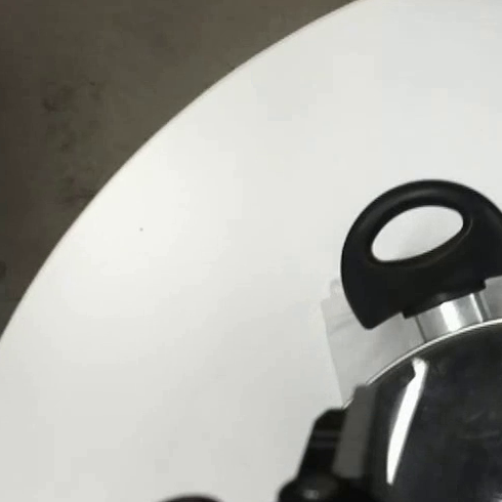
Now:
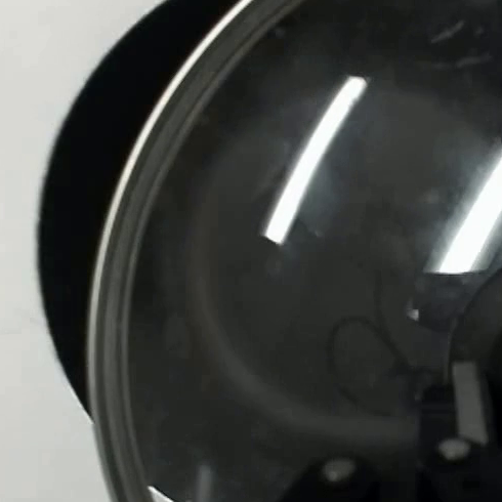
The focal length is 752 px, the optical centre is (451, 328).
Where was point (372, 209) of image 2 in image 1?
out of view
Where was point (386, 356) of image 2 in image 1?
out of view
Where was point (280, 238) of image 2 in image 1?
out of view
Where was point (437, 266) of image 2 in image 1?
out of view
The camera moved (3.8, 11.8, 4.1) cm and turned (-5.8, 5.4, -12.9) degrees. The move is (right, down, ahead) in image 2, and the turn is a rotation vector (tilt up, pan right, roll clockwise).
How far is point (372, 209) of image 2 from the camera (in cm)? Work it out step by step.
Match in image 1: out of view, so can't triangulate
Depth by eye ≈ 22.3 cm
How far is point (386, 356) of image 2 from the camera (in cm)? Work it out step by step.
Match in image 1: out of view, so can't triangulate
Depth by eye ≈ 22.6 cm
